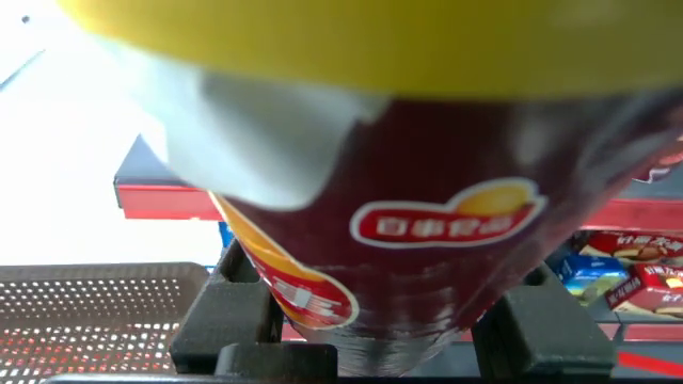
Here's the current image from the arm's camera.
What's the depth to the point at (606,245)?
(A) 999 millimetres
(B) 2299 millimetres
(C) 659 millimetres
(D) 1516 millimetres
C

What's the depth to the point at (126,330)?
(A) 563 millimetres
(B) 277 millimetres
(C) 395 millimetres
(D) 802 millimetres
C

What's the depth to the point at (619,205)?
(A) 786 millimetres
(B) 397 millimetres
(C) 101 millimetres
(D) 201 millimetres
B

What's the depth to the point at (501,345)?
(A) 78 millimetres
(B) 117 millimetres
A

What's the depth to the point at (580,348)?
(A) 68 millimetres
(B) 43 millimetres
A

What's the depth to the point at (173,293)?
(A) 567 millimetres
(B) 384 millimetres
B

